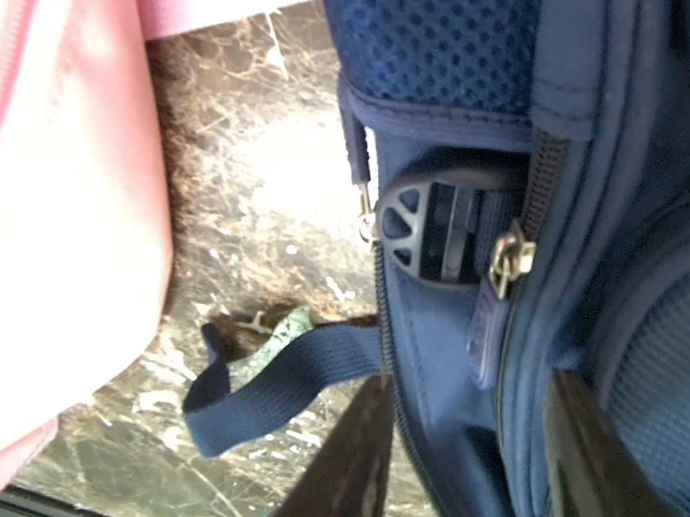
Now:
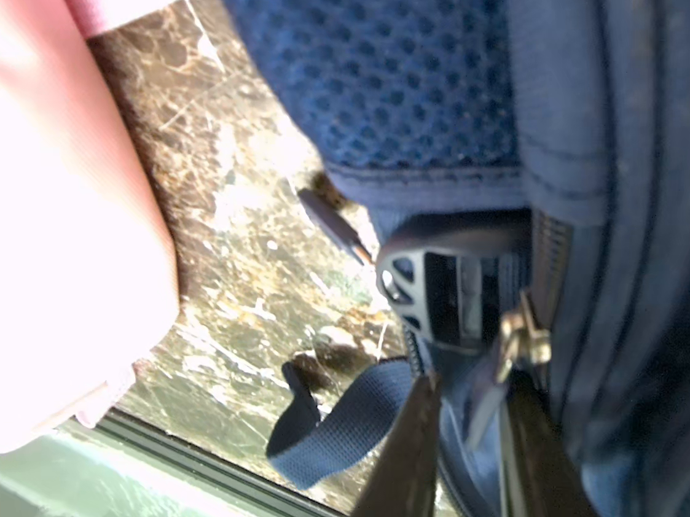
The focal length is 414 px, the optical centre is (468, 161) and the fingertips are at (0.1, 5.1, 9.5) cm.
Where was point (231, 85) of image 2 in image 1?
[291, 91]
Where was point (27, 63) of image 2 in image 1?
[105, 58]
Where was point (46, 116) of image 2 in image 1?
[106, 111]
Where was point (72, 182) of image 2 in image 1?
[110, 176]
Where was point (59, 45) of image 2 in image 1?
[131, 44]
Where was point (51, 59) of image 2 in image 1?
[123, 56]
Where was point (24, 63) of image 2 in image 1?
[102, 58]
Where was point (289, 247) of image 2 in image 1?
[310, 250]
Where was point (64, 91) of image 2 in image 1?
[126, 88]
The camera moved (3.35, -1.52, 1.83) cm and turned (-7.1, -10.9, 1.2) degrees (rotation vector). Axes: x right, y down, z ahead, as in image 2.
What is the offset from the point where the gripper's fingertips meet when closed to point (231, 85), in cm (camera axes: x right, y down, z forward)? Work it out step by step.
In image 1: (291, 91)
Lens distortion: small
With the camera's turn undone = (291, 91) rotated by (7.1, 10.9, -1.2) degrees = (373, 46)
Shift in x = 373 - 231 = 142 px
Pixels from centre = 373 - 468 = -95 px
Depth = (focal length * move right - pixels from centre * move ahead) / shift = (414 * 3.35 - (-95) * 1.83) / 142 = (1386.9 - (-173.85)) / 142 = 1560.75 / 142 = 11.0 cm
Right of the camera = (x - centre x) * depth / focal length = (231 - 468) * 11.0 / 414 = -6.3 cm
Down from the camera = (y - centre y) * depth / focal length = (85 - 161) * 11.0 / 414 = -2.0 cm
Offset = (right, down, depth) - fingertips = (-6.3, -2.0, 11.0) - (0.1, 5.1, 9.5) = (-6.4, -7.1, 1.5) cm
Between the fingers? no
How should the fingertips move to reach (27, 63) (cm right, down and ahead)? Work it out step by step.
In image 1: (105, 58)
Lens distortion: small
With the camera's turn undone = (105, 58) rotated by (7.1, 10.9, -1.2) degrees = (214, 25)
Shift in x = 214 - 27 = 187 px
Pixels from centre = 214 - 468 = -254 px
Depth = (focal length * move right - pixels from centre * move ahead) / shift = (414 * 3.35 - (-254) * 1.83) / 187 = (1386.9 - (-464.82)) / 187 = 1851.72 / 187 = 9.9 cm
Right of the camera: about -10.5 cm
Down from the camera: about -2.2 cm
Offset = (right, down, depth) - fingertips = (-10.5, -2.2, 9.9) - (0.1, 5.1, 9.5) = (-10.6, -7.3, 0.4) cm
Between the fingers? no
